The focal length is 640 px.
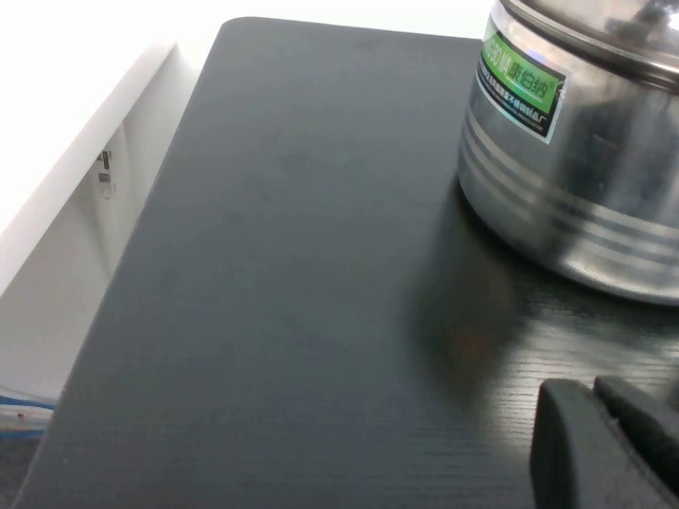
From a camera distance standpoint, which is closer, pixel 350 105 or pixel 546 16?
pixel 546 16

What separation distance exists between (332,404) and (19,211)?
0.255m

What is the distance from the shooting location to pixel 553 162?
0.305 metres

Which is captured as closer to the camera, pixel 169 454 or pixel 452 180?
pixel 169 454

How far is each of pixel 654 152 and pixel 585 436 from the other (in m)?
0.222

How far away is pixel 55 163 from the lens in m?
0.445

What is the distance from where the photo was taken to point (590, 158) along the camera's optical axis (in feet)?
0.960

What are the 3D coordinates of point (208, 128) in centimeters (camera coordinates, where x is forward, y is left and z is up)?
(42.7, 8.4, 8.9)

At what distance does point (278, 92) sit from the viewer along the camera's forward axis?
47.6 cm

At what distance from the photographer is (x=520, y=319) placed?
310mm

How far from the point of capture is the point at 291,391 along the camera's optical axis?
265mm

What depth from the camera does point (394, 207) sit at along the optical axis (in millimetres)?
374

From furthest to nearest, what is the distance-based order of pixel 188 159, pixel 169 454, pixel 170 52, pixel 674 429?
pixel 170 52 > pixel 188 159 > pixel 169 454 > pixel 674 429

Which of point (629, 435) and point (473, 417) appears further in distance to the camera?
point (473, 417)

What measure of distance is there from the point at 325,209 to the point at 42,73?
0.326 metres

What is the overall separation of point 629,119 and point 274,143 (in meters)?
0.220

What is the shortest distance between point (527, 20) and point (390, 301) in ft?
0.463

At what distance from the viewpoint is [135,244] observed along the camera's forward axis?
0.331 metres

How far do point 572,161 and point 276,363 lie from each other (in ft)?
0.538

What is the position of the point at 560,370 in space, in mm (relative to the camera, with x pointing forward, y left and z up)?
(287, -100, -48)

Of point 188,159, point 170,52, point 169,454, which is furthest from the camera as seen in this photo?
point 170,52

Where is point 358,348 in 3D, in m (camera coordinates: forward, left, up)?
(0.287, -0.010, -0.038)

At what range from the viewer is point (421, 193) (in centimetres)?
38.7
